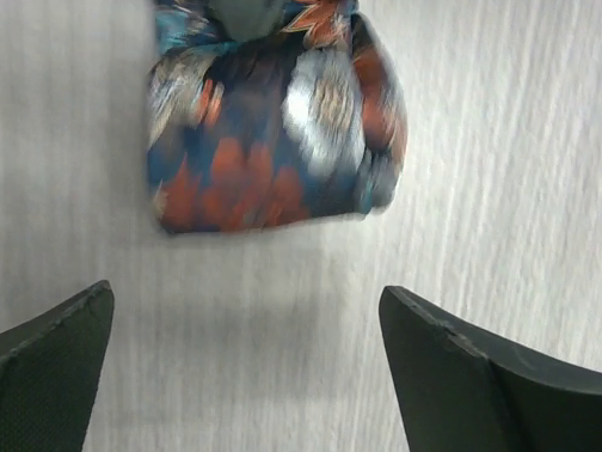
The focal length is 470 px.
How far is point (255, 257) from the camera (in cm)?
17.5
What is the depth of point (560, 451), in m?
0.065
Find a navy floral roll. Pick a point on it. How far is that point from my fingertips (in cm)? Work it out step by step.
Where the fingertips would meet: at (250, 293), depth ≈ 14.9 cm
Navy floral roll: at (277, 130), depth ≈ 12.7 cm
Ahead = object depth − fingertip depth = 12.7 − 14.9 = -2.2 cm
Right of the fingertips ≈ 0.8 cm
Down from the fingertips ≈ -4.6 cm
Total distance = √(ahead² + right² + down²) = √((-2.2)² + 0.8² + (-4.6)²) = 5.2 cm
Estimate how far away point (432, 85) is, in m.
0.171
